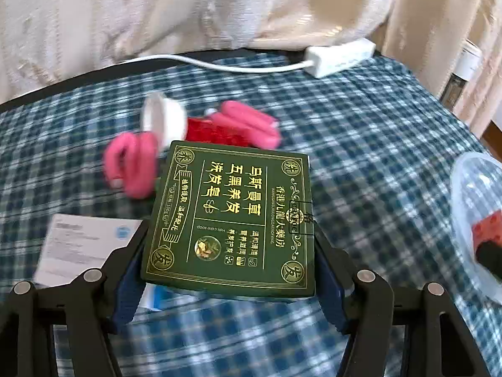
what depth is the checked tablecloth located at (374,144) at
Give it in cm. Close to 28.1 cm.
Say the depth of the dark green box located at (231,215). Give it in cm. 9.9 cm.
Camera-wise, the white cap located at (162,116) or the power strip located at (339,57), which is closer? the white cap
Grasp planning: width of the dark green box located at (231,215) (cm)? About 6.4 cm across.
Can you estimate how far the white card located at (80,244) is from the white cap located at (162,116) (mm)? 132 mm
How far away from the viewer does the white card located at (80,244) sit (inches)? Looks like 6.3 in.
